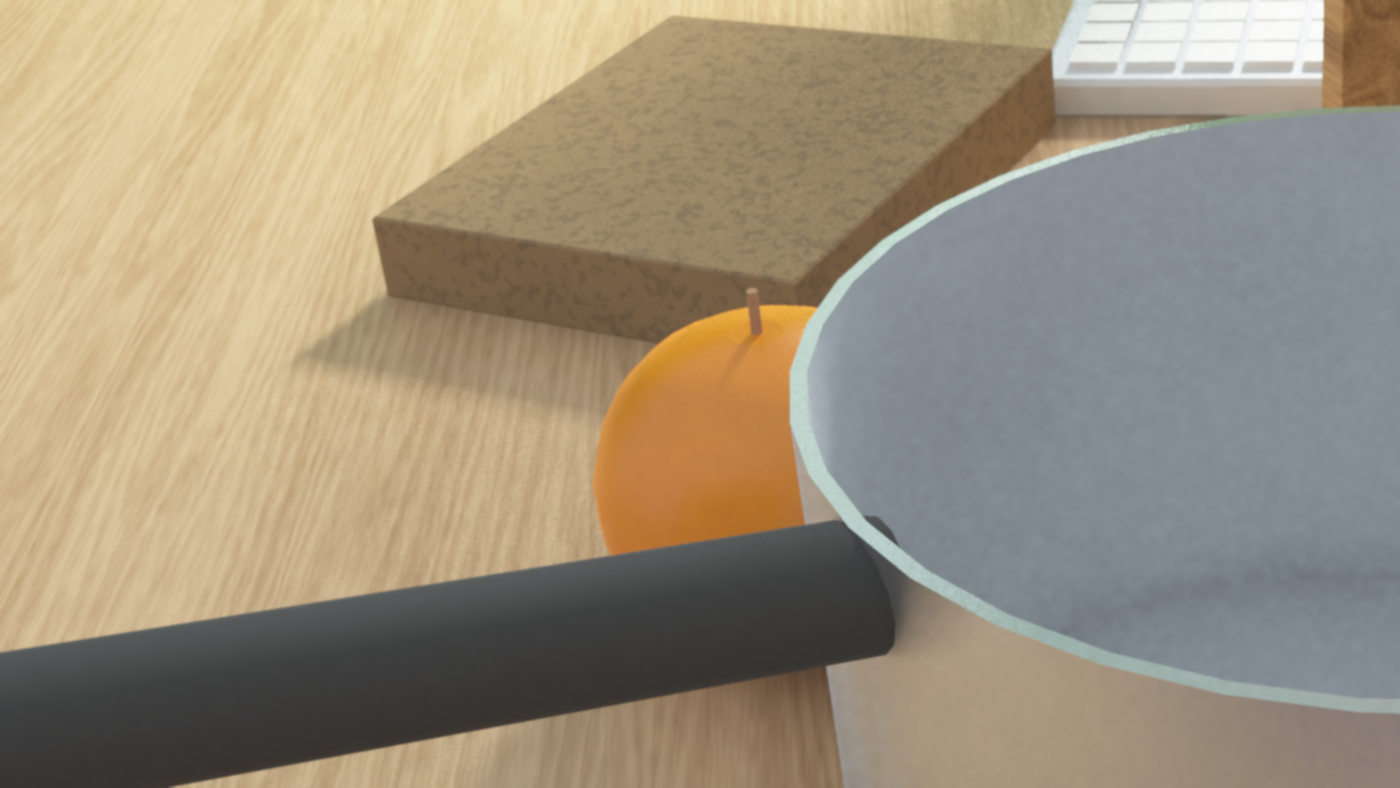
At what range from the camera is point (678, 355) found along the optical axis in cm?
49.4

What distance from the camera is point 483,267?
26.68 inches

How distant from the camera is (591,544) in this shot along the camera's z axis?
567 mm

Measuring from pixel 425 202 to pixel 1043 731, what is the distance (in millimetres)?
410

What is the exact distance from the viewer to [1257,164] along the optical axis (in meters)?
0.465

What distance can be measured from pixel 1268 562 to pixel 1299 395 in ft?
0.139

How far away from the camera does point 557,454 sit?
0.608 meters

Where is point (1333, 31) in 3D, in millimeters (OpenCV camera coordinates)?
(186, -106, 667)

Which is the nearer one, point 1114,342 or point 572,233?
point 1114,342

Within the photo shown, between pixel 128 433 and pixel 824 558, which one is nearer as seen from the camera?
pixel 824 558

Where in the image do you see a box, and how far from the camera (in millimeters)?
(713,174), 689 millimeters

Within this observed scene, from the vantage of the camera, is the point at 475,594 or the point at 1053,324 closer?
the point at 475,594

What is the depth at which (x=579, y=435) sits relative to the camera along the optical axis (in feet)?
2.020

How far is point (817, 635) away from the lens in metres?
0.339

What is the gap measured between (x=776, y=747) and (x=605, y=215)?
229 mm

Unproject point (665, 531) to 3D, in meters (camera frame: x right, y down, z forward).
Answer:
(-0.007, 0.029, 0.480)

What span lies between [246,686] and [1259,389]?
260 millimetres

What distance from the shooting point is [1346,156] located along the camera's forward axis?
1.517 feet
